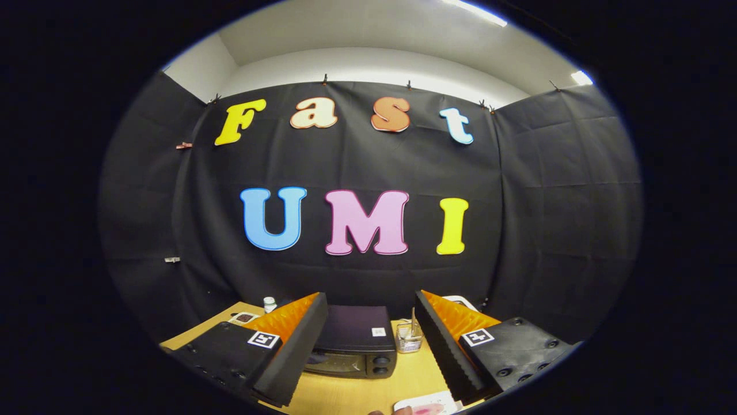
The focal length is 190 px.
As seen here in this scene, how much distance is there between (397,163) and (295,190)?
18.99 inches

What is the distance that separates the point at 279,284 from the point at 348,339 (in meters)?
0.59

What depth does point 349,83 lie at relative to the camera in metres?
0.81

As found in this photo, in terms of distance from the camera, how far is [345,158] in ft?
2.66

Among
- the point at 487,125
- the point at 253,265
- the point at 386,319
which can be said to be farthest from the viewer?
the point at 487,125

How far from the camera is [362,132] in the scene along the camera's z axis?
0.82m

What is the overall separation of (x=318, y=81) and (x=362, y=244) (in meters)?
1.07

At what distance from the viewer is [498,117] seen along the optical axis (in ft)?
2.94

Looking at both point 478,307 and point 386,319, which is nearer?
point 386,319

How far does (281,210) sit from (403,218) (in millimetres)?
555

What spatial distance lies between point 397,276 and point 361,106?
97.9 cm

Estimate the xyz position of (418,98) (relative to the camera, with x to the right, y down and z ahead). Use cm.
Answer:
(25.8, -76.4, 86.6)

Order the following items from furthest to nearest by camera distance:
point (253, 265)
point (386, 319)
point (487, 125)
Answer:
point (487, 125)
point (253, 265)
point (386, 319)

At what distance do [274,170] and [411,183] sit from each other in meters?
0.64

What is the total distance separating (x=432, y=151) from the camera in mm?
867

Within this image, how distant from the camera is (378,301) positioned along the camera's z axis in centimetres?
80.8

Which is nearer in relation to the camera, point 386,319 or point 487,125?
point 386,319

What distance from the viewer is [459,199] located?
87.3 centimetres

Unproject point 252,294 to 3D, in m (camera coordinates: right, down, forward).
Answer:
(-0.615, 0.462, 0.736)

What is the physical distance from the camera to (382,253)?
32.45 inches

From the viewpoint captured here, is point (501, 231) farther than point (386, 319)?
Yes

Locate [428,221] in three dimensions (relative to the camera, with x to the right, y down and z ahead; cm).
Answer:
(25.5, 3.2, 85.2)

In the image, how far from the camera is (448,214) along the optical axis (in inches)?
33.97
